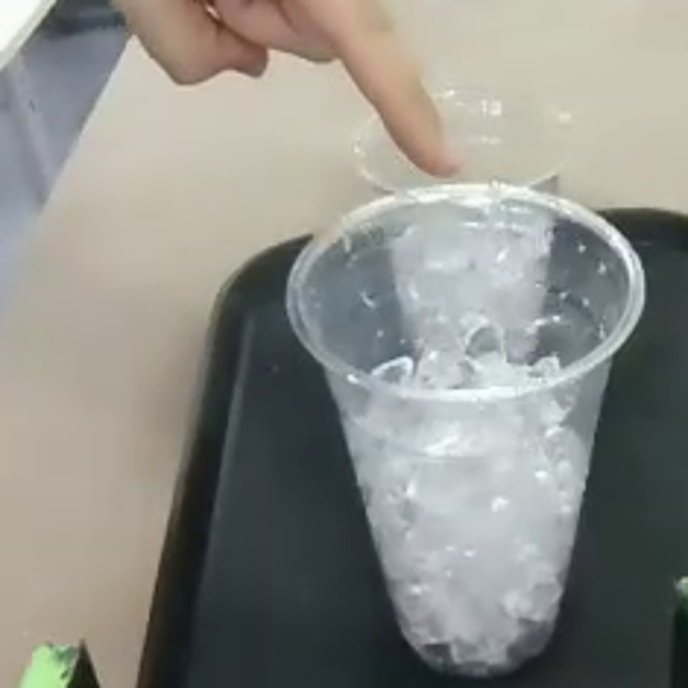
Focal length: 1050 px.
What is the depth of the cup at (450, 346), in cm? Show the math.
Real size ≈ 12.5 cm
Edges: (386, 583), (494, 188)
Size in the image = √((494 − 386)² + (583 − 188)²) = 409 px
Distance = focal length × real size ÷ size in the image = 1050 × 12.5 ÷ 409 = 32.1 cm
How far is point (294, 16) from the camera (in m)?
0.313
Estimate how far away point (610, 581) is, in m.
0.376
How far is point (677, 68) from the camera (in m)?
0.697
